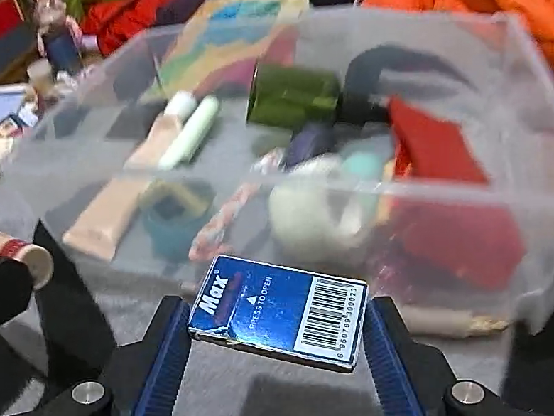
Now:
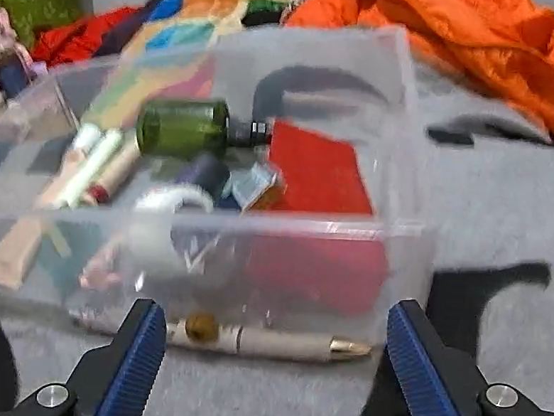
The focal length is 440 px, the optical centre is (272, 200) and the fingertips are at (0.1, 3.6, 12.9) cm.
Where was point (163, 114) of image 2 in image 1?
[274, 81]
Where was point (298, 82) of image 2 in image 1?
[394, 62]
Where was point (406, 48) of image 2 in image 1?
[525, 33]
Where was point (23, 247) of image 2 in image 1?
[115, 216]
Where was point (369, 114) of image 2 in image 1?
[471, 96]
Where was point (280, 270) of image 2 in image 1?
[423, 244]
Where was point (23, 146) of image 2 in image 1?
[98, 113]
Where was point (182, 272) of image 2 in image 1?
[334, 244]
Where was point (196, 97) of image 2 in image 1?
[293, 69]
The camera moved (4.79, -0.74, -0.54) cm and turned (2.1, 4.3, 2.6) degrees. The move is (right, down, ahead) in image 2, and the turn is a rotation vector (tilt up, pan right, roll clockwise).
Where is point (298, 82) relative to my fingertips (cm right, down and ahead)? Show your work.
In image 1: (394, 62)
Lens distortion: too large to triangulate
Depth by eye ≈ 26.8 cm
Right of the camera = (x - centre x) * depth / focal length = (298 - 272) * 26.8 / 440 = 1.6 cm
Down from the camera = (y - centre y) * depth / focal length = (82 - 200) * 26.8 / 440 = -7.2 cm
From the fingertips = (right, down, depth) - fingertips = (1.6, -7.2, 26.8) - (0.1, 3.6, 12.9) = (1.5, -10.8, 13.9) cm
Would closing now pinch that exact spot? no
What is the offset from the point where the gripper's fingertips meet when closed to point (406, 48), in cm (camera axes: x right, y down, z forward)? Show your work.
In image 1: (525, 33)
Lens distortion: too large to triangulate
Depth by eye ≈ 21.3 cm
Right of the camera ≈ 7.0 cm
Down from the camera ≈ -7.9 cm
From the fingertips = (right, down, depth) - fingertips = (7.0, -7.9, 21.3) - (0.1, 3.6, 12.9) = (6.9, -11.5, 8.4) cm
Would closing now pinch that exact spot? no
